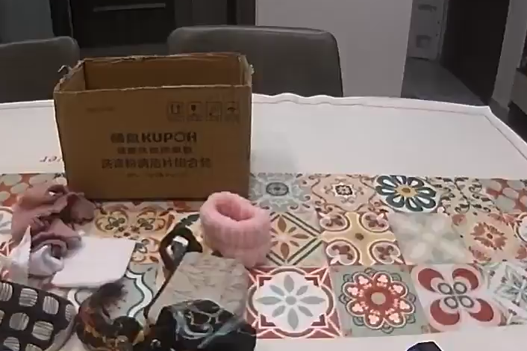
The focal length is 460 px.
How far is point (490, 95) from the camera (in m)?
2.669
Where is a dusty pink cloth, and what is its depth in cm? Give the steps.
Position in the image: (234, 225)
Opposite edges: (200, 211), (269, 243)
Size in the image = sqrt((269 - 200)^2 + (243 - 211)^2) = 76 px
Physical size: about 7.9 cm
Distance = focal length * physical size / size in the image = 460 * 7.9 / 76 = 47.8 cm
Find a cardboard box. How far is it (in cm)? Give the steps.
Position in the image: (147, 127)
Opposite edges: (58, 126), (250, 126)
Size in the image = 250 - 58 = 192 px
Physical size: about 22.8 cm
Distance = focal length * physical size / size in the image = 460 * 22.8 / 192 = 54.6 cm
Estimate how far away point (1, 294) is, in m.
0.354
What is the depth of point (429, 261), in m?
0.480
